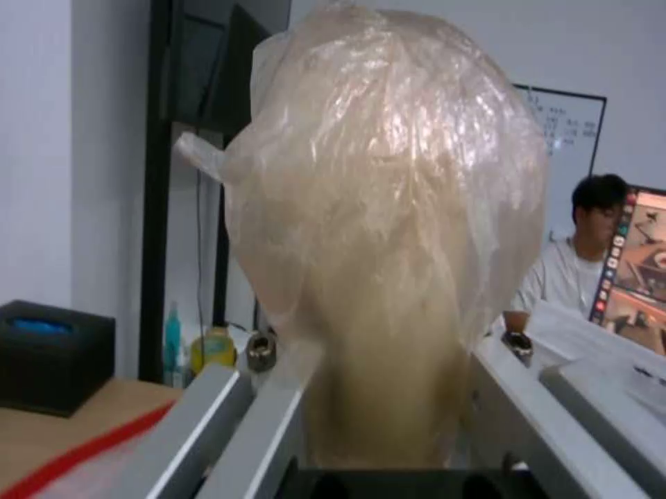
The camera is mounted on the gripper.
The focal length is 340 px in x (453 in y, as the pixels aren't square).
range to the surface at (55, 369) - 558 millimeters
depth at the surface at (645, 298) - 814 millimeters
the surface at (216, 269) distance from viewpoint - 1348 millimeters
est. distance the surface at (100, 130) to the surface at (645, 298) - 1280 millimeters
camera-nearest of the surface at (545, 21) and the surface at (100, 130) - The surface at (100, 130)
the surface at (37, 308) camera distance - 654 millimeters
